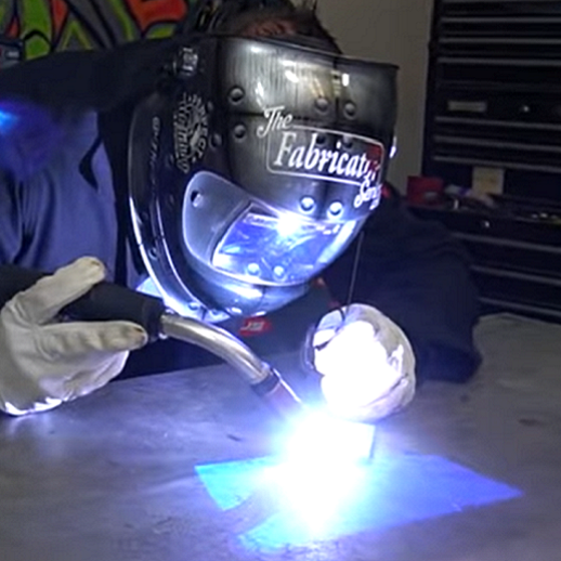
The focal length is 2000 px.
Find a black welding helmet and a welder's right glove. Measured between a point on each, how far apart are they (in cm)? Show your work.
Black welding helmet: pixel (256, 170), depth ≈ 185.0 cm
Welder's right glove: pixel (50, 344), depth ≈ 184.0 cm
Difference across the image ≈ 24.9 cm
Depth difference = 185.0 - 184.0 = 1.0 cm
Total distance = √(difference across the image² + depth difference²) = √(24.9² + 1.0²) = 24.9 cm
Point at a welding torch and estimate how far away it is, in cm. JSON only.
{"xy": [127, 311], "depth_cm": 184.3}
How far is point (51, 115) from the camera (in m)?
2.11
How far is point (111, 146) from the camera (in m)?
2.08
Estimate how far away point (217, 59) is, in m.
1.88
